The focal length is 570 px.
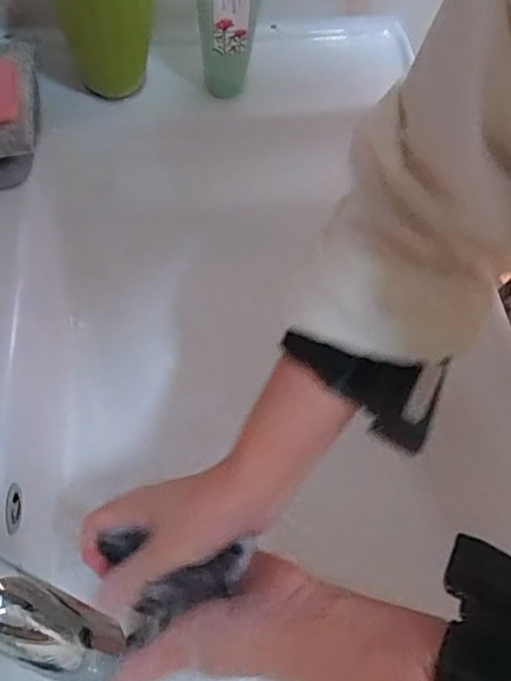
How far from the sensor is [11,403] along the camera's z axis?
0.46 m

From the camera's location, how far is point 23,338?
1.528ft

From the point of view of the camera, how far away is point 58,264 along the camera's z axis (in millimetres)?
468

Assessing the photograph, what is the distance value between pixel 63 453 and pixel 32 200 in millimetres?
210

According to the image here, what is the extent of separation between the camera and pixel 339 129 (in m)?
0.49

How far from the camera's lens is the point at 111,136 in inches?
17.41

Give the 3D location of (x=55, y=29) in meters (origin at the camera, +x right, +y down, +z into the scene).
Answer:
(-0.171, -0.266, 0.456)

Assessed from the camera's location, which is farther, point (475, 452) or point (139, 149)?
point (139, 149)

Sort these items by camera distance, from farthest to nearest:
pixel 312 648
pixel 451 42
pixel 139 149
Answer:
pixel 139 149 → pixel 312 648 → pixel 451 42

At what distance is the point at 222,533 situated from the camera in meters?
0.33

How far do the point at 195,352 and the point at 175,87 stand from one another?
232 mm

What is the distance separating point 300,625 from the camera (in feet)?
0.97

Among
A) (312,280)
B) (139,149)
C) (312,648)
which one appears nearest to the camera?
(312,648)

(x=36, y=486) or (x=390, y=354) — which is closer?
(x=390, y=354)

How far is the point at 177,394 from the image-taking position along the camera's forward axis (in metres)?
0.51

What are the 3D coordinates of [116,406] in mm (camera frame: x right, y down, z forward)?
(-123, 57, 497)

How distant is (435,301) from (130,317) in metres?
0.28

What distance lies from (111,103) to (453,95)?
0.961 ft

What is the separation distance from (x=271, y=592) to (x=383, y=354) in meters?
0.14

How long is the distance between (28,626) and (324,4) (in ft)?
1.66

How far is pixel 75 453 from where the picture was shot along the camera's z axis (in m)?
0.48

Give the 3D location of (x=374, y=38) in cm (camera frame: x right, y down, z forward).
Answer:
(10.8, -27.5, 51.2)

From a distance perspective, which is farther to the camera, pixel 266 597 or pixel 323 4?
pixel 323 4
